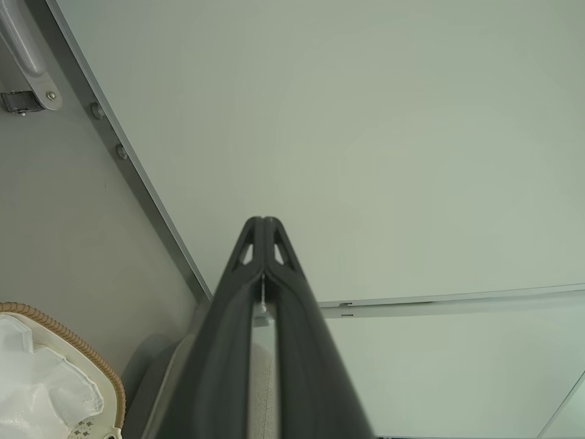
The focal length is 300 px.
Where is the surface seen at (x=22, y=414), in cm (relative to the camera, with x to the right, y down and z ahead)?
(-36.7, 27.0, 35.3)

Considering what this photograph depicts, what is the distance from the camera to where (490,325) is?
89.4 centimetres

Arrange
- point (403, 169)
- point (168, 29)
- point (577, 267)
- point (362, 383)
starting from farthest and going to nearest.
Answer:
point (362, 383)
point (577, 267)
point (403, 169)
point (168, 29)

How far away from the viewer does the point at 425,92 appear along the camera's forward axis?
1.733ft

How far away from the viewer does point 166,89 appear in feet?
1.769

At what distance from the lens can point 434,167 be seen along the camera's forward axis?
0.613m

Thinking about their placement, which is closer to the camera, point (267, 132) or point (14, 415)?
point (14, 415)

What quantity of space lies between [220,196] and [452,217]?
0.513 metres

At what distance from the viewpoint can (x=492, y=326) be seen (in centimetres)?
89.3

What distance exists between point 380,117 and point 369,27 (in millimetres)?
151

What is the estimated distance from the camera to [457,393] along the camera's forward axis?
112.2 cm

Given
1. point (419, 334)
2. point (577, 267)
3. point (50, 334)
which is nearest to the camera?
point (50, 334)

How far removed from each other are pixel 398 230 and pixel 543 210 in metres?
0.278

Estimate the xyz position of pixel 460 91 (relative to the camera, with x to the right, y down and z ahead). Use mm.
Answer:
(281, -215, 523)

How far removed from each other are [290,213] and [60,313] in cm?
50.0

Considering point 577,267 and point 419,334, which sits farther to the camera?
point 419,334

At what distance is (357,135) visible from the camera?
0.584 m

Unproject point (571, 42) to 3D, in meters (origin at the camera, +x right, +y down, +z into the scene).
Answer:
(0.421, -0.267, 0.465)

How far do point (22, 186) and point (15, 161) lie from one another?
0.138ft

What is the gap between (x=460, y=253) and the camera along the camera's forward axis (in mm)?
747

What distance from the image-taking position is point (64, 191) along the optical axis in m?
0.517

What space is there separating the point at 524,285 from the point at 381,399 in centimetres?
69.3

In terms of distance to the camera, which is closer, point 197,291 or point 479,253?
point 479,253
